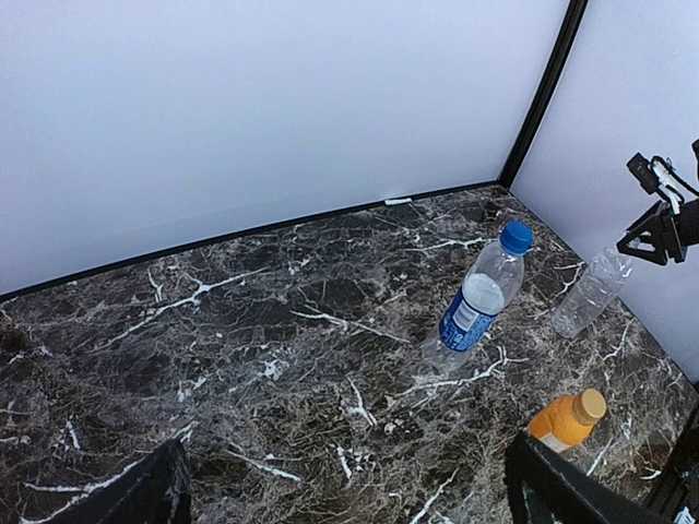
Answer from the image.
Depth of the point at <244, 181> from the viewer? A rough figure will do. Answer: 57 centimeters
What is the depth value of the point at <353, 368>? A rough figure will do. Answer: 47 centimeters
How far into the scene is the point at <204, 463>, counting from the camera? A rough figure will do. Answer: 35 centimeters
